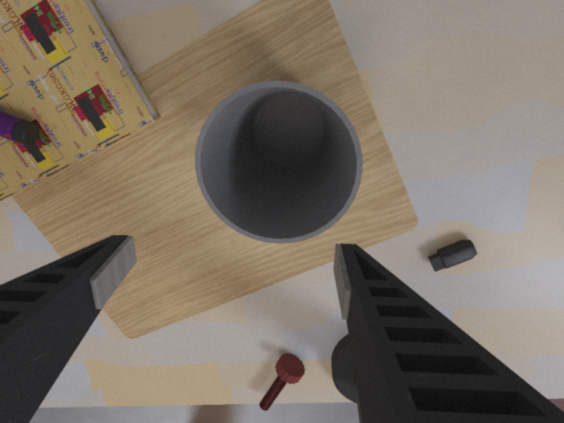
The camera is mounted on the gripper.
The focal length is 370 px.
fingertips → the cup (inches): 7.8
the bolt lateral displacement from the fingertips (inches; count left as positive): -0.5
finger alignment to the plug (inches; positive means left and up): (-6.0, -4.0)
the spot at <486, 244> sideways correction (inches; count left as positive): -7.3
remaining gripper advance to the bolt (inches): 6.9
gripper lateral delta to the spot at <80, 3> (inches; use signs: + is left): 5.1
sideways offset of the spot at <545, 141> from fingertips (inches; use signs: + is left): -8.3
